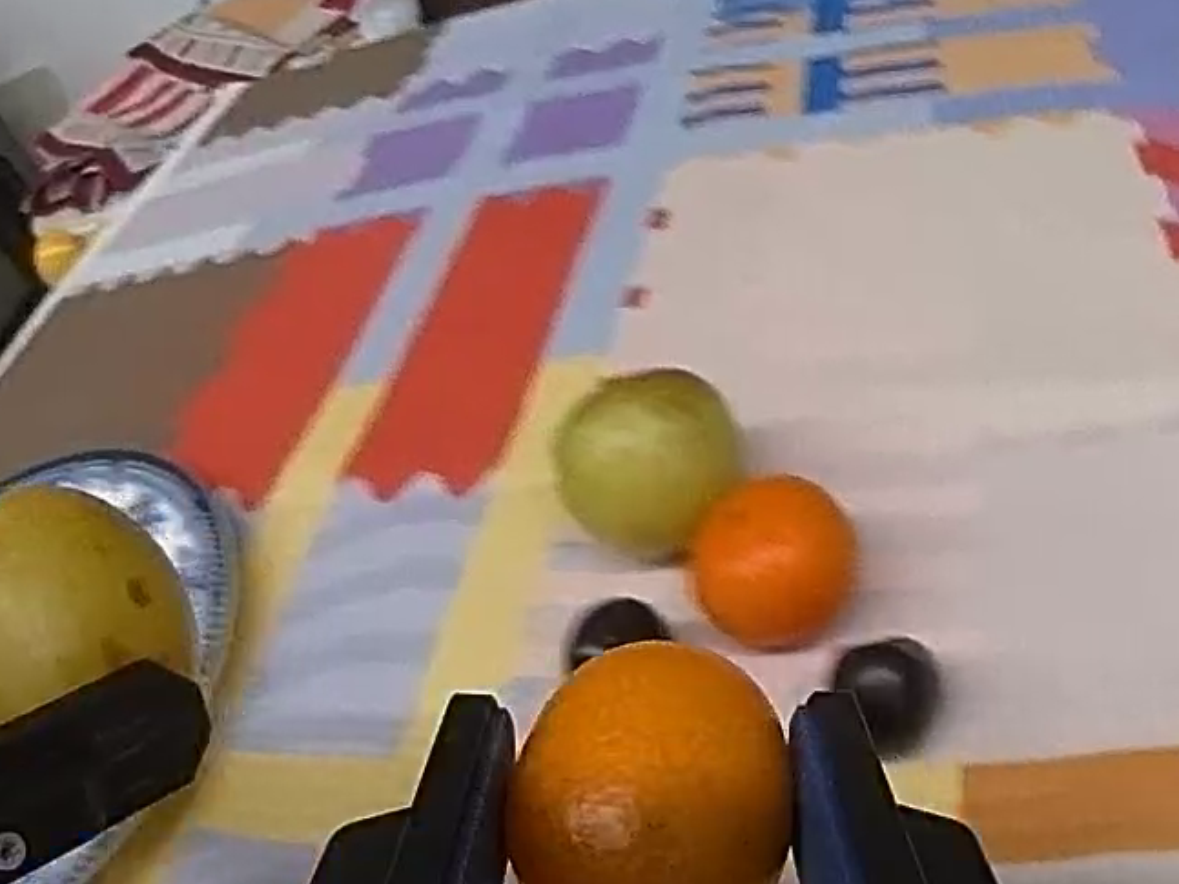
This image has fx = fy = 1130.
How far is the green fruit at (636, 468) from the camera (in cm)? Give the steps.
True size ≈ 5.0 cm
Endpoints: (585, 533), (705, 381)
Size in pixels = √((705 - 585)² + (533 - 381)²) = 194 px
Distance from the camera = focal length · true size / size in pixels = 1130 · 5.0 / 194 = 29.1 cm
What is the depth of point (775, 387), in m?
0.346
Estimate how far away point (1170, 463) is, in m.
0.279
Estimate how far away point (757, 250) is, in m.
0.405
